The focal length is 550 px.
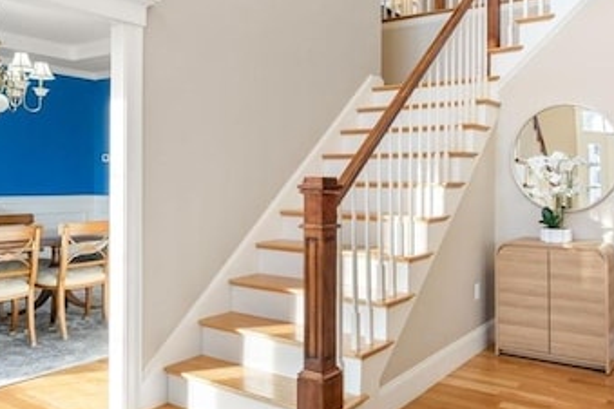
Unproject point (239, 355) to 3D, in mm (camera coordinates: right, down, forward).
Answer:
(-364, 864, 3207)

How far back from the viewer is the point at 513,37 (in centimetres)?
442

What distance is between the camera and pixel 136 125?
3.05m

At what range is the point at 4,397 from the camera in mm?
3430

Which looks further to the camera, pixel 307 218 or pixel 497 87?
pixel 497 87

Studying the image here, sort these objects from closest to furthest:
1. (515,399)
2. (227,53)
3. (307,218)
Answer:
(307,218) < (515,399) < (227,53)

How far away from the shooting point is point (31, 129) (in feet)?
24.7

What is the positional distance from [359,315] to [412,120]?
5.70 ft

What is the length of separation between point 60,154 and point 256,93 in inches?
195

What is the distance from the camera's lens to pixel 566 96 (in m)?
3.87

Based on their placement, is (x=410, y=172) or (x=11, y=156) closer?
(x=410, y=172)

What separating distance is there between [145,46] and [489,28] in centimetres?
268

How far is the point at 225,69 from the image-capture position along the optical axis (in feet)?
11.7

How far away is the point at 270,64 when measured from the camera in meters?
3.87

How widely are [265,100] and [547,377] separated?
8.52ft

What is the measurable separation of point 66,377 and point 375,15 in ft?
12.0

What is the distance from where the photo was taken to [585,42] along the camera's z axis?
378cm

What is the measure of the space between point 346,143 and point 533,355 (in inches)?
82.4

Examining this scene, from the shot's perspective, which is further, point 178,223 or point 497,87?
point 497,87

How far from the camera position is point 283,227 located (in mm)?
3923

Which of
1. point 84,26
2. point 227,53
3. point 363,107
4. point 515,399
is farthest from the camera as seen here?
point 84,26

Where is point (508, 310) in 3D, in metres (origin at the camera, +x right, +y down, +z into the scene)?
(1.40, 0.74, 3.67)

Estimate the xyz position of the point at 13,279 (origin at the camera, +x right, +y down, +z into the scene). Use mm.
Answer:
(-2259, 600, 4696)
